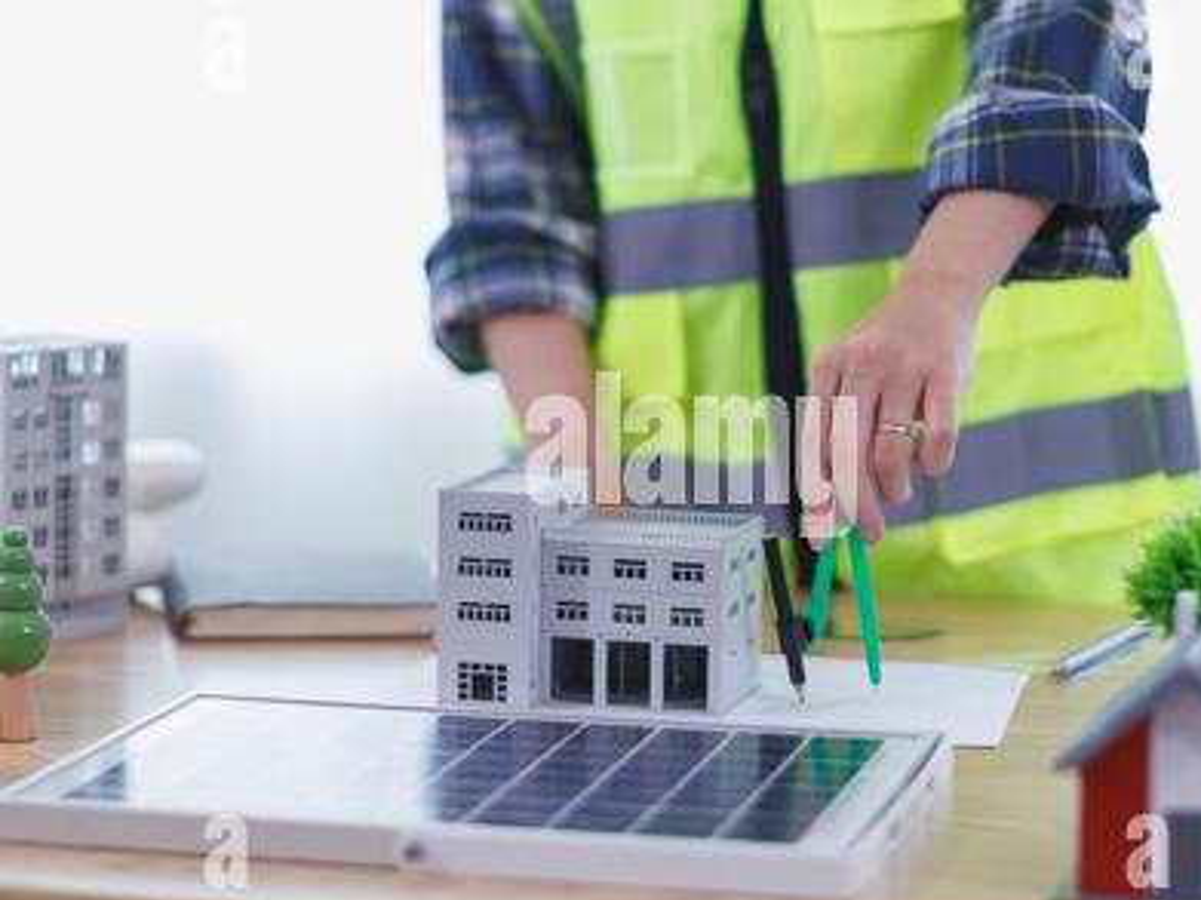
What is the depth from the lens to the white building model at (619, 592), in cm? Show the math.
Opposite edges: (435, 590), (761, 590)
Real size across the view ≈ 11.7 cm
Size in pixels = 761 - 435 = 326 px
Focal length ≈ 4120 px
Depth = focal length * real size / size in pixels = 4120 * 11.7 / 326 = 147.9 cm
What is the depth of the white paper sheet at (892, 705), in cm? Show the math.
Opposite edges: (748, 697), (1013, 716)
Real size across the view ≈ 9.8 cm
Size in pixels = sqrt((1013 - 748)^2 + (716 - 697)^2) = 266 px
Depth = focal length * real size / size in pixels = 4120 * 9.8 / 266 = 151.8 cm
